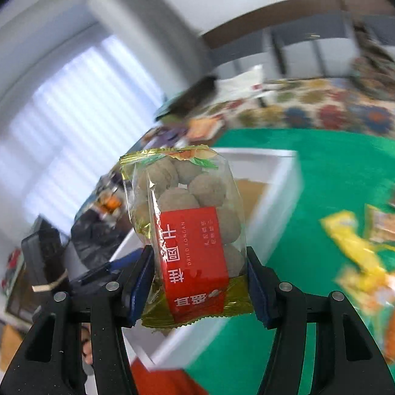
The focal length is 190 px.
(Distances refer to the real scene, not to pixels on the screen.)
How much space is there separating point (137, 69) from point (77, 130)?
88.7cm

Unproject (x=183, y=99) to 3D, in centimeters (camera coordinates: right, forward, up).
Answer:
(-12.0, 142.2, 81.3)

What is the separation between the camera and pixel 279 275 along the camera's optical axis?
0.937 feet

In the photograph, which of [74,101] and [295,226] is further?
[74,101]

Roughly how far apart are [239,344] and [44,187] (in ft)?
6.686

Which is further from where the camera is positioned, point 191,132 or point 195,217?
point 191,132

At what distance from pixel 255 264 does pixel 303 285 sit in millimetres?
233

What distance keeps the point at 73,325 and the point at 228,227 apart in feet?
0.323

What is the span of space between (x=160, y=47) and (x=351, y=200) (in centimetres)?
175.9

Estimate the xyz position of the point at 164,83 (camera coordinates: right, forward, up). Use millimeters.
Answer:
(-300, 1475, 1049)

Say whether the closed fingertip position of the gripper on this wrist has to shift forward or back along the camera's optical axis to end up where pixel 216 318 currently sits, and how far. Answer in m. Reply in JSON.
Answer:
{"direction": "forward", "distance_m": 0.130}

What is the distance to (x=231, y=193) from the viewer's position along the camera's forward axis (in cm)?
11.8

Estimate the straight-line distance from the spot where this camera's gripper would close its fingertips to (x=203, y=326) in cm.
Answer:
19.0

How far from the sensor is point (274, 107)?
32.80 inches

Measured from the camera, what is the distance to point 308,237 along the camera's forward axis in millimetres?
299

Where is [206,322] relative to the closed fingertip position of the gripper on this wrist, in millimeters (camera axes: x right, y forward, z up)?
(12, 114, -150)

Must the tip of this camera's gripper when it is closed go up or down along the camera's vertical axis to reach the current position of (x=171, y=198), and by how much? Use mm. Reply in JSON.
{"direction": "up", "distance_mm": 40}

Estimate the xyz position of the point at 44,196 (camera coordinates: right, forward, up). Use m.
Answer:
(-1.557, 1.451, 0.029)

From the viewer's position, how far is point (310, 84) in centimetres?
79.9

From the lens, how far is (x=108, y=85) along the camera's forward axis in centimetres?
150.0

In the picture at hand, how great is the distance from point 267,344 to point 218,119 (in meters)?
1.151

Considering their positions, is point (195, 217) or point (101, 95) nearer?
point (195, 217)

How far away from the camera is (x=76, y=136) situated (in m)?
1.507

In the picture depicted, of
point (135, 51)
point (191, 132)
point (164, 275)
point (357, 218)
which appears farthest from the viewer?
point (135, 51)

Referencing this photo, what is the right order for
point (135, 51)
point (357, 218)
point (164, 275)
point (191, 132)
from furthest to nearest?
point (135, 51) → point (191, 132) → point (357, 218) → point (164, 275)

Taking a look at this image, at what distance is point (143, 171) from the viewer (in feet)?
0.407

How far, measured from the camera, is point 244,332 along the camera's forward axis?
0.248m
